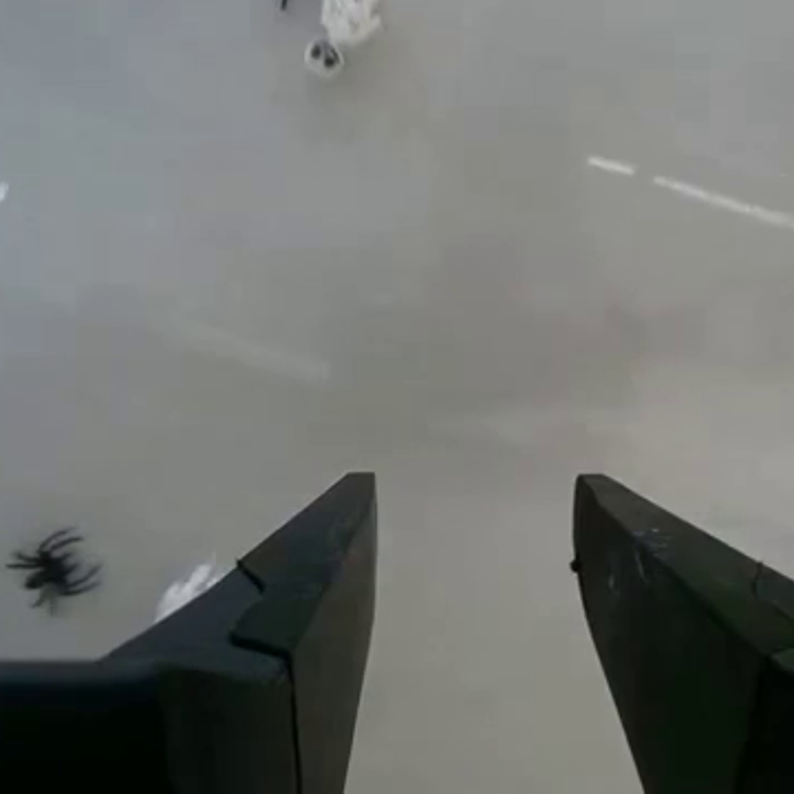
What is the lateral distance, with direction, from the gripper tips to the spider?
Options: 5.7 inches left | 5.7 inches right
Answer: 5.7 inches left
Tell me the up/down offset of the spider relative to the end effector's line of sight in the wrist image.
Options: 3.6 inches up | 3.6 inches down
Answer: 3.6 inches down
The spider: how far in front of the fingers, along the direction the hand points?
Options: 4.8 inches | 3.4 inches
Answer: 4.8 inches
